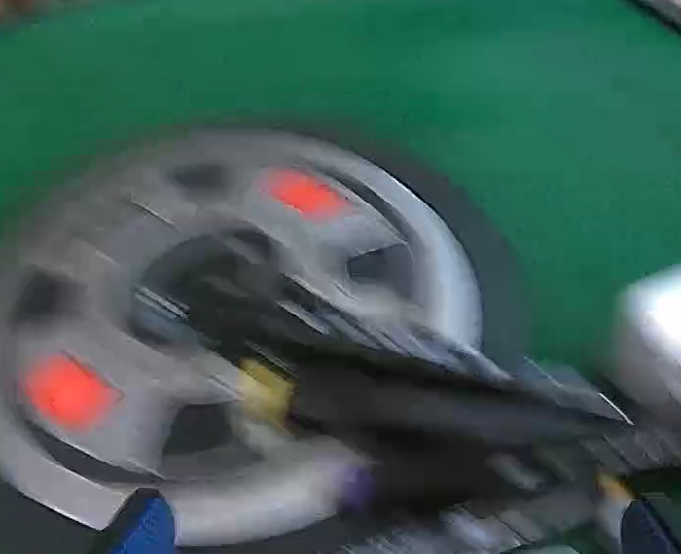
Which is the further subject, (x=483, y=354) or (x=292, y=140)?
(x=292, y=140)

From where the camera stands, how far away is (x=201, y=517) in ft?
0.51

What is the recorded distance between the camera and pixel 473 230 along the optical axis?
0.24 meters

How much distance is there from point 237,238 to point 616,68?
11.50 inches

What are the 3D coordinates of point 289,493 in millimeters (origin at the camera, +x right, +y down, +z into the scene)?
(-15, 60, 161)

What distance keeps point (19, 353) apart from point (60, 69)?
26.3cm

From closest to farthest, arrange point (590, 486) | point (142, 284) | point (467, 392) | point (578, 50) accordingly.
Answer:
point (590, 486), point (467, 392), point (142, 284), point (578, 50)

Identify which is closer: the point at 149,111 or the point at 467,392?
the point at 467,392

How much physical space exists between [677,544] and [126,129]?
312mm

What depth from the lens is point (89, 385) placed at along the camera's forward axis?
18.9 centimetres

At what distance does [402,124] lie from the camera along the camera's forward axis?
30.1cm

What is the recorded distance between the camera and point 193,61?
36.6 centimetres

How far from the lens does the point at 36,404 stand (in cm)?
18.3

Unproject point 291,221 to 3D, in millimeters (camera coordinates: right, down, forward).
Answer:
(-20, -23, 244)

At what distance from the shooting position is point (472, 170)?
0.27 metres

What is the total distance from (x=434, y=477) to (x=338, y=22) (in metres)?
0.35

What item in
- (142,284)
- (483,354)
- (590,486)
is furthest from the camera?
(142,284)

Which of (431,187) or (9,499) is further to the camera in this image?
(431,187)

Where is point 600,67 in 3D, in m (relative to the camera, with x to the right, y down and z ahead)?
(0.174, -0.147, 0.365)

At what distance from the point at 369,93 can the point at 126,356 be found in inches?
7.95

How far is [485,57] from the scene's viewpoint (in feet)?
1.20

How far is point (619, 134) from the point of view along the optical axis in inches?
11.81
